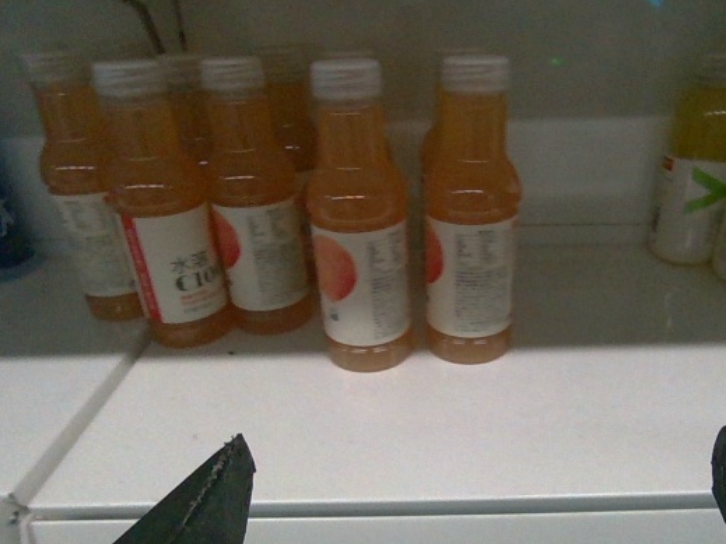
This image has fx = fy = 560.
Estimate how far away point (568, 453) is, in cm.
32.7
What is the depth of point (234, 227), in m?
0.39
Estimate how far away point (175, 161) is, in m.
0.37
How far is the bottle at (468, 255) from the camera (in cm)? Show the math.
Physical size: about 19.7 cm
Edge pixels: (461, 363), (483, 56)
Size in the image = sqrt((483 - 461)^2 + (363 - 56)^2) = 308 px
Distance = focal length * physical size / size in the image = 560 * 19.7 / 308 = 35.8 cm
